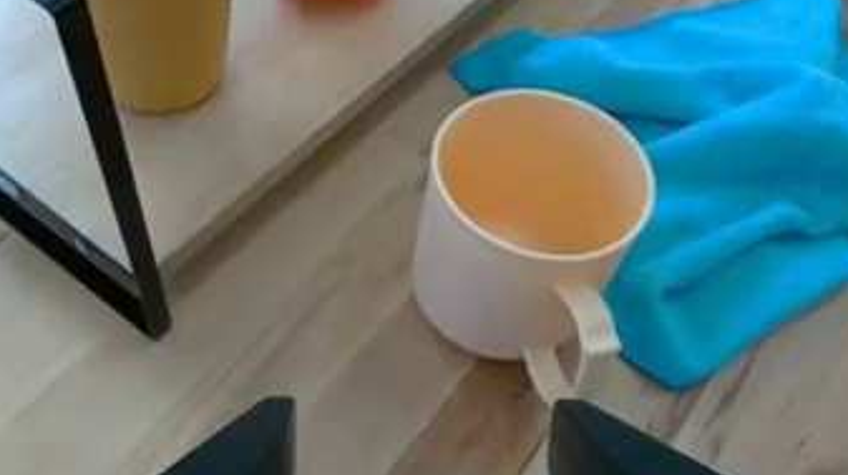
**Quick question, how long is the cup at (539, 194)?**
0.112 m

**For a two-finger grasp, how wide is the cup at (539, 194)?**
0.077 m

